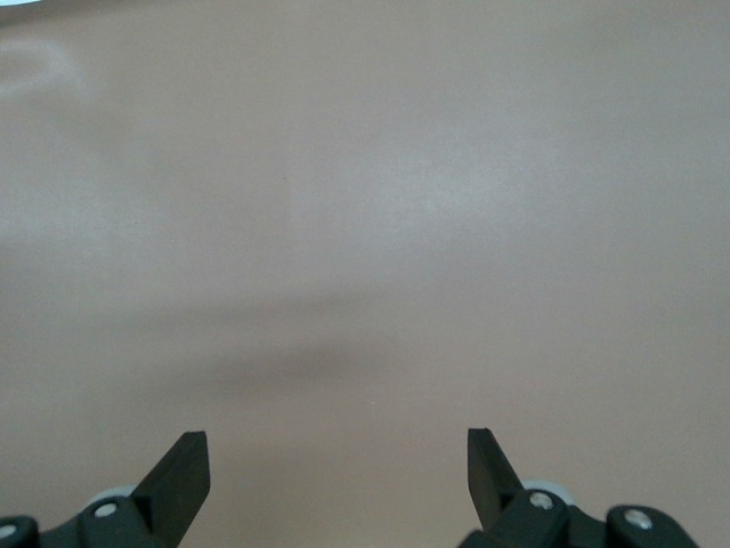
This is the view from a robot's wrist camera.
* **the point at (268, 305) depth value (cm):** 65.2
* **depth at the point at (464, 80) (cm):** 61.4
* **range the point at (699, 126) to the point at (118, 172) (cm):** 83.0
